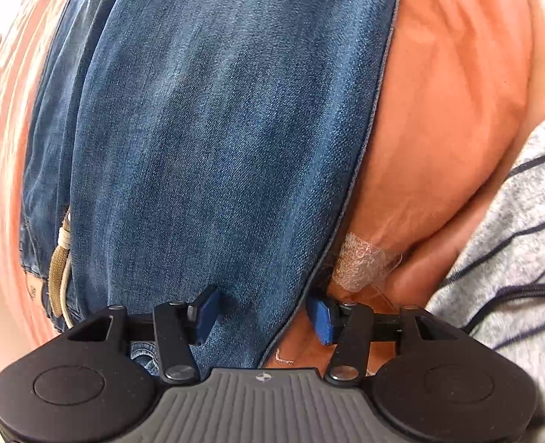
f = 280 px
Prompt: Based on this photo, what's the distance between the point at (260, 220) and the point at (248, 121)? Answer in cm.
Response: Somewhere around 4.8 cm.

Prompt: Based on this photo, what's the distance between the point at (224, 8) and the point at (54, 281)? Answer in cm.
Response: Somewhere around 27.2 cm.

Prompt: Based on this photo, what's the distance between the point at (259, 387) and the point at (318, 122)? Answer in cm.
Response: Somewhere around 10.6 cm.

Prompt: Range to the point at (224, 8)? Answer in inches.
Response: I'd say 4.6 in.

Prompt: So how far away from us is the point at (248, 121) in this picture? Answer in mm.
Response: Maybe 127 mm.

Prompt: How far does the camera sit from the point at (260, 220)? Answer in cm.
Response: The point at (260, 220) sits about 13.6 cm away.

